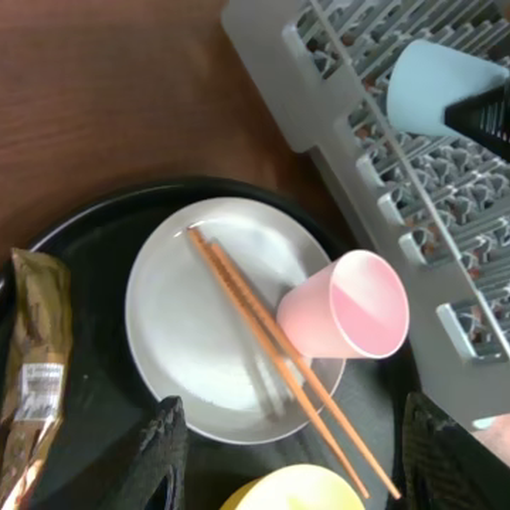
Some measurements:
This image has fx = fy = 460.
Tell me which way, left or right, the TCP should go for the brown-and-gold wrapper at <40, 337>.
Left
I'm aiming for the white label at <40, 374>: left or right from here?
Left
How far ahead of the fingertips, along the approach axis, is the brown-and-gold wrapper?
Approx. 14.1 cm
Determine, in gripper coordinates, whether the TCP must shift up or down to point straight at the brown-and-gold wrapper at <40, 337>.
Down
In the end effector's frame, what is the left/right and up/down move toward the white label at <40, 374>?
Left by 14.2 cm, down by 9.7 cm
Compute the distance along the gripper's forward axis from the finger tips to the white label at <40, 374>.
Approx. 12.6 cm
